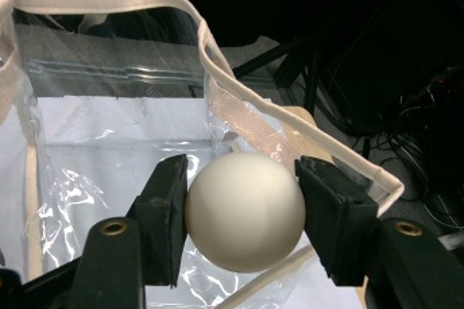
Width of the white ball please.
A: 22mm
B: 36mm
B: 36mm
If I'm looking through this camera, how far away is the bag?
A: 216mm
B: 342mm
B: 342mm
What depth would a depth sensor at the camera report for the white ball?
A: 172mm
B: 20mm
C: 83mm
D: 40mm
C: 83mm
